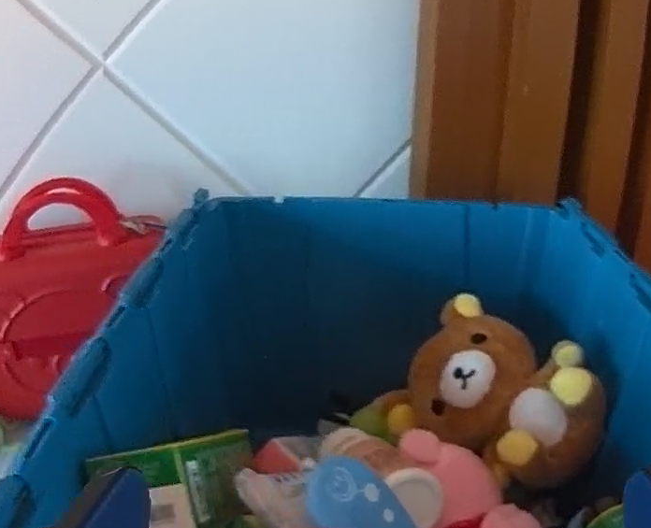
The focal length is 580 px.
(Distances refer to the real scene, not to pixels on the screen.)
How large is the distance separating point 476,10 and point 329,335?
0.458 m

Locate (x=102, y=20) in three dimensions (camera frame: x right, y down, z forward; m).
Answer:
(-0.294, -0.316, 0.663)

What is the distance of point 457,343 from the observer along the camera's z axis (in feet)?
1.511

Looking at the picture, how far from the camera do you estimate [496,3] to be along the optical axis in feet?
2.261

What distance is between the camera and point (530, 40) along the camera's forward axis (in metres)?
0.689

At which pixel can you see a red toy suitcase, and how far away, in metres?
[53,296], 0.615 metres

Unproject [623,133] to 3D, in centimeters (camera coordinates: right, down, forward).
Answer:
(44.7, -20.6, 77.8)

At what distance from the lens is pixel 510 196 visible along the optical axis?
2.612 ft

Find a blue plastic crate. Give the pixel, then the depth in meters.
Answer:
(362,259), 0.605 meters

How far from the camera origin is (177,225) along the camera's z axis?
49.3 cm

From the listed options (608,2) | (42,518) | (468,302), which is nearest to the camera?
(42,518)

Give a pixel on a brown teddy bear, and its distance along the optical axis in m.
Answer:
(493,380), 0.428 m

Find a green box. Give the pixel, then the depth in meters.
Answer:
(180,483), 0.254 meters

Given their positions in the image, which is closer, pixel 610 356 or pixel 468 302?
pixel 610 356

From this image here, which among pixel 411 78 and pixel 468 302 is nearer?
pixel 468 302

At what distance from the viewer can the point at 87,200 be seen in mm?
644

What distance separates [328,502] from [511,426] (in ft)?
0.717

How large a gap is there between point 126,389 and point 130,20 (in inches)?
21.20

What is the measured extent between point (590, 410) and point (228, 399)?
1.128 ft

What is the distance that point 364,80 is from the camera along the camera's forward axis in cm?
80.1

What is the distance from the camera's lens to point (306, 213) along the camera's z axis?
1.942 ft
